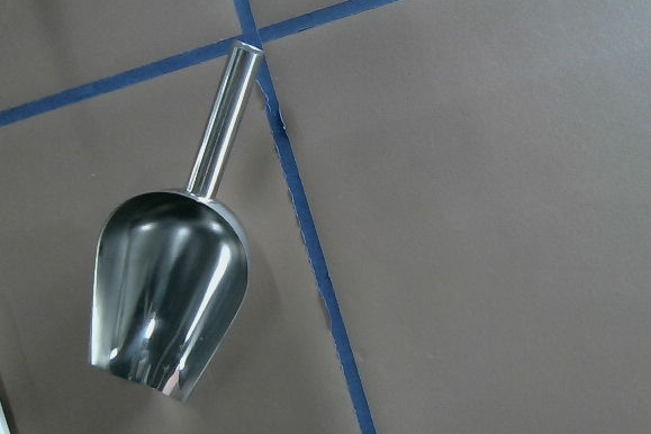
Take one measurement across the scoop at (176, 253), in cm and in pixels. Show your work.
Actual span ≈ 23.2 cm
Endpoints: (128, 379), (255, 48)
Apparent span = √((255 - 128)² + (379 - 48)²) = 355 px
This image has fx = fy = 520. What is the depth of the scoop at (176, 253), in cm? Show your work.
Distance = focal length · actual span / apparent span = 520 · 23.2 / 355 = 34.0 cm
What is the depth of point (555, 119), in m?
0.350
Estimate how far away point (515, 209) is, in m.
0.354
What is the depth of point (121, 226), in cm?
32.2
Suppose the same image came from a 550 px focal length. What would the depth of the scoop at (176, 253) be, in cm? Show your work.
Distance = focal length · actual span / apparent span = 550 · 23.2 / 355 = 35.9 cm
